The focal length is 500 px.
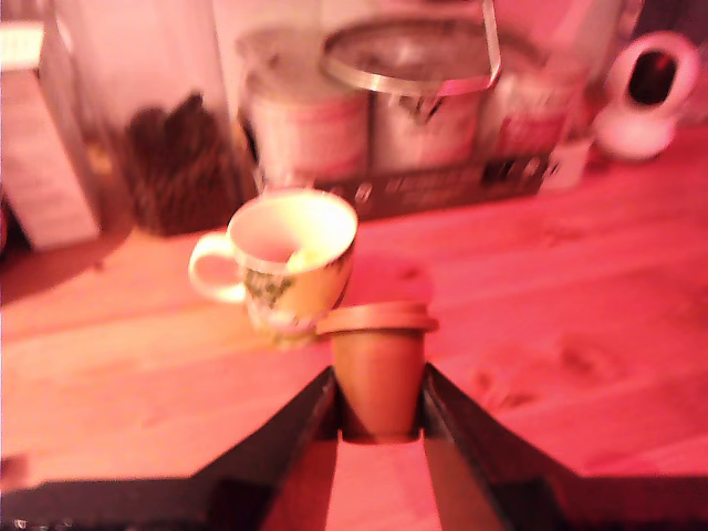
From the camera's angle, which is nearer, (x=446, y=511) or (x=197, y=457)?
(x=446, y=511)

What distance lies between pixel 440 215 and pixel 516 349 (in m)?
0.158

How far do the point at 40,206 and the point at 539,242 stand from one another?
40.3 centimetres

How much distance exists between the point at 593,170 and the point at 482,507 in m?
0.496

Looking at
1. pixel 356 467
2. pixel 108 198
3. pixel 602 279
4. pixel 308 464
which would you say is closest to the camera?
pixel 308 464

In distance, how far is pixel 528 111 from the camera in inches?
16.52

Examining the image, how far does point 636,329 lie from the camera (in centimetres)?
34.6

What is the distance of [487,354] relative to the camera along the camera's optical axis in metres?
0.331

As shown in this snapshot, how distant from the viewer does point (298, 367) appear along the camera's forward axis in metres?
0.325

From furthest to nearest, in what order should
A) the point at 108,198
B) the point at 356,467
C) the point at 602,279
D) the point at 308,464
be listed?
the point at 108,198, the point at 602,279, the point at 356,467, the point at 308,464

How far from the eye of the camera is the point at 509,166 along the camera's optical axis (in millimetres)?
452

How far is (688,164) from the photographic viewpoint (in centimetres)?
50.9

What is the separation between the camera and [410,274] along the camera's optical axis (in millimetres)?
393

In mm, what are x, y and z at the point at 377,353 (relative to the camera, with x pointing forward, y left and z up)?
(113, -6, -20)

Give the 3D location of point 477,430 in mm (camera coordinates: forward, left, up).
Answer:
(93, -23, -31)

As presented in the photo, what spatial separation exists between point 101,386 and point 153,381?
0.105 ft

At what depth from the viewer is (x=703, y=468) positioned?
269 millimetres

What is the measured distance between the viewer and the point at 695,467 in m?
0.270

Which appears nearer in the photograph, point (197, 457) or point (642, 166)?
point (197, 457)

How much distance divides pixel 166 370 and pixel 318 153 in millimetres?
191

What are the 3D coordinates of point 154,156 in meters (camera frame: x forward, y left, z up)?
(0.409, 0.161, 0.089)

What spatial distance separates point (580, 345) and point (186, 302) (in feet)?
0.911
